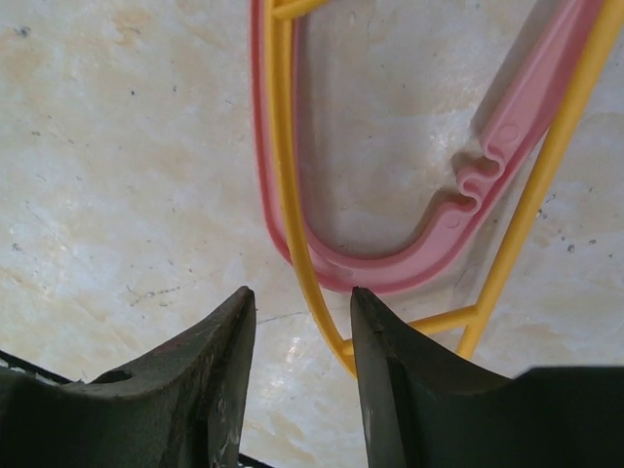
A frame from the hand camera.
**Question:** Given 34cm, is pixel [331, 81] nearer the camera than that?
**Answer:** yes

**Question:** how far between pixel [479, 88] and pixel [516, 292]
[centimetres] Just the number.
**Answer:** 9

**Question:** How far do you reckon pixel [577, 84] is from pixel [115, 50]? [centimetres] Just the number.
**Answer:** 15

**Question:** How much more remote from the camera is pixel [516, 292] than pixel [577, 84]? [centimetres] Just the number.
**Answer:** 5

